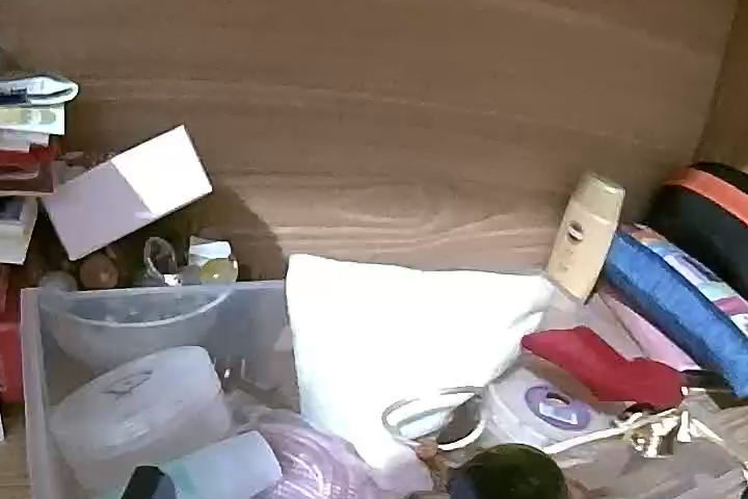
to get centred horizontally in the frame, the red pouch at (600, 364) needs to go left.
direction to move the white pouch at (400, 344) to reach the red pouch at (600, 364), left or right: right
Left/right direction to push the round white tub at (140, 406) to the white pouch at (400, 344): right.
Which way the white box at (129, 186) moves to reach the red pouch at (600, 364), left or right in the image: right.
